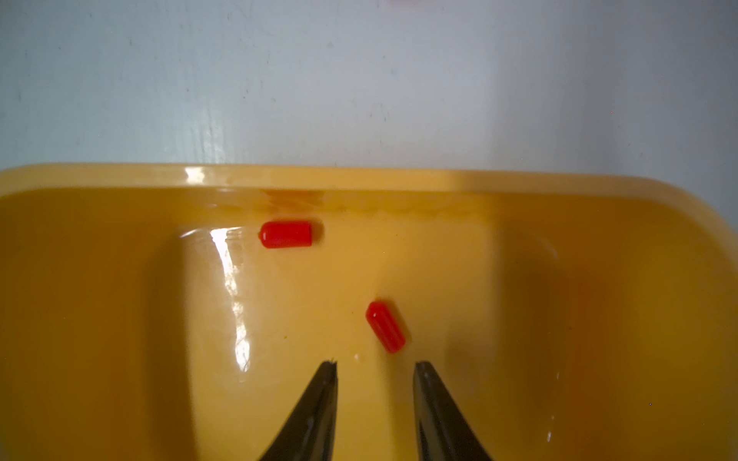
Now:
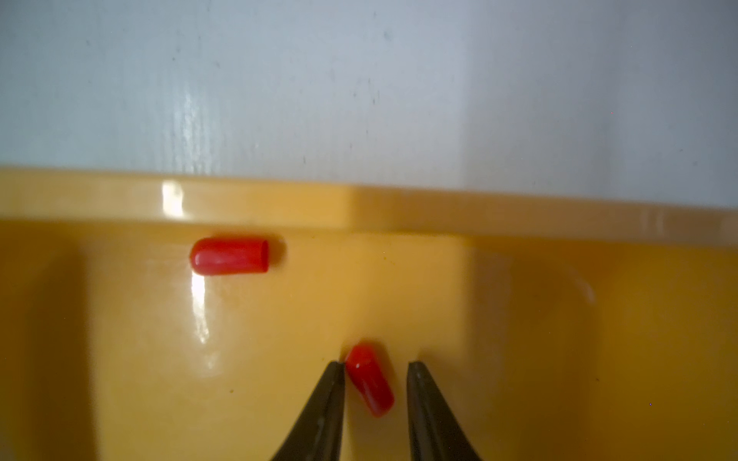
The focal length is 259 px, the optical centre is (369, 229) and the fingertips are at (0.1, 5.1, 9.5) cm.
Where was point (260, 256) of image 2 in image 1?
[306, 233]
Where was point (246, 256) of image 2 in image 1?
[296, 233]
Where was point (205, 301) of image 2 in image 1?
[266, 270]
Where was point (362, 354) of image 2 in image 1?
[378, 307]
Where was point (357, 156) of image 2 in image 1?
[374, 159]
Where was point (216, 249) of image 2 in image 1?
[276, 229]
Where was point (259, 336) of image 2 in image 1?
[305, 296]
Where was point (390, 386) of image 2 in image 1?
[402, 332]
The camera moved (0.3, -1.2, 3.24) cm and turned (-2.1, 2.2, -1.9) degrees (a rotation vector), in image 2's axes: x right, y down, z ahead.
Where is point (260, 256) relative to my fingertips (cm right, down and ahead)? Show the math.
Match in image 1: (306, 233)
Lens distortion: small
Corrected for the turn = (306, 233) rotated by (2.1, -2.2, 1.9) degrees = (295, 221)
Parallax in x = 295 - 260 = 35 px
Pixels from centre = 295 - 369 = -74 px
Depth = (focal length · move right - pixels from centre · move ahead) / parallax = (259 · 0.3 - (-74) · 3.24) / 35 = (77.7 - (-239.76)) / 35 = 317.46 / 35 = 9.1 cm
Right of the camera = (x - centre x) · depth / focal length = (260 - 369) · 9.1 / 259 = -3.8 cm
Down from the camera = (y - centre y) · depth / focal length = (256 - 229) · 9.1 / 259 = 0.9 cm
From the fingertips = (right, down, depth) - fingertips = (-3.8, 0.9, 9.1) - (0.1, 5.1, 9.5) = (-3.9, -4.2, -0.4) cm
If I closed now, would that point be between the fingertips? no
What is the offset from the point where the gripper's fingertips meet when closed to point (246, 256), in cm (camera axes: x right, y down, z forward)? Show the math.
Match in image 1: (296, 233)
Lens distortion: small
Corrected for the turn = (296, 233) rotated by (2.1, -2.2, 1.9) degrees = (285, 221)
Parallax in x = 285 - 246 = 39 px
Pixels from centre = 285 - 369 = -84 px
Depth = (focal length · move right - pixels from centre · move ahead) / parallax = (259 · 0.3 - (-84) · 3.24) / 39 = (77.7 - (-272.16)) / 39 = 349.86 / 39 = 9.0 cm
Right of the camera = (x - centre x) · depth / focal length = (246 - 369) · 9.0 / 259 = -4.3 cm
Down from the camera = (y - centre y) · depth / focal length = (256 - 229) · 9.0 / 259 = 0.9 cm
From the fingertips = (right, down, depth) - fingertips = (-4.3, 0.9, 9.0) - (0.1, 5.1, 9.5) = (-4.4, -4.2, -0.5) cm
If I closed now, would that point be between the fingertips? no
